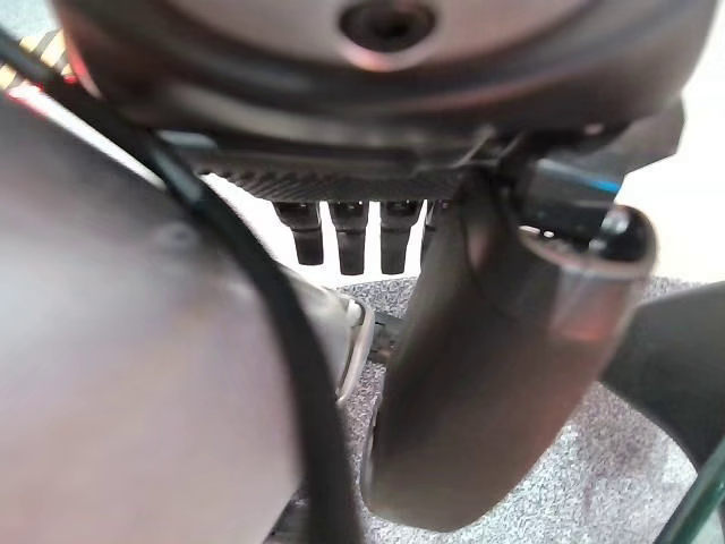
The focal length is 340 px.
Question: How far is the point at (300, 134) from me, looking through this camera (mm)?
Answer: 55 mm

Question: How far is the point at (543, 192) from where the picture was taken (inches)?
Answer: 2.2 in

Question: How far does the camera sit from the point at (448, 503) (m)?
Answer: 0.090 m

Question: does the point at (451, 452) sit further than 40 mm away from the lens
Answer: yes

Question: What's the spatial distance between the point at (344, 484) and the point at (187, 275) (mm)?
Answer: 56 mm

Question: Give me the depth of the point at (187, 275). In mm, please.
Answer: 73 mm

